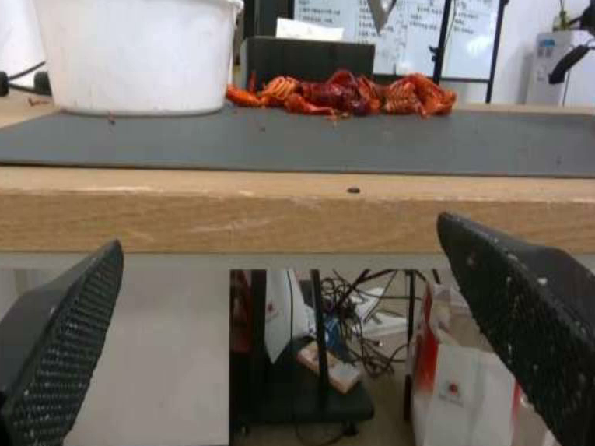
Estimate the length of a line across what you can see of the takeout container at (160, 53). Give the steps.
Physical span ≈ 18.5 cm
Endpoints: (42, 36), (229, 64)
Span in the image = √((229 − 42)² + (64 − 36)²) = 189 px
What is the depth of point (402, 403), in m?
1.231
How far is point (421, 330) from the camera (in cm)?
106.9
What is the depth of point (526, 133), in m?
0.366
